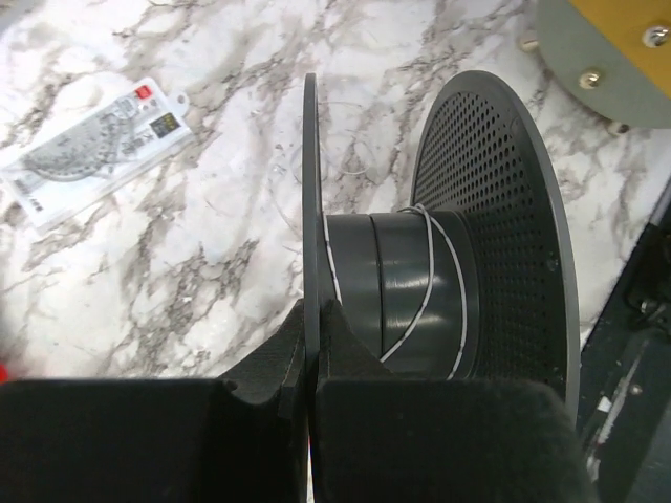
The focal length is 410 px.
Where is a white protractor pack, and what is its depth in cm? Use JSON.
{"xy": [57, 178], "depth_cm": 40.1}
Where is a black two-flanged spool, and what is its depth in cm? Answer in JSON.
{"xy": [499, 319], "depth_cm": 14.5}
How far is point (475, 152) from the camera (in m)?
0.158
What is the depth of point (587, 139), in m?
0.512
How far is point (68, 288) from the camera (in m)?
0.394
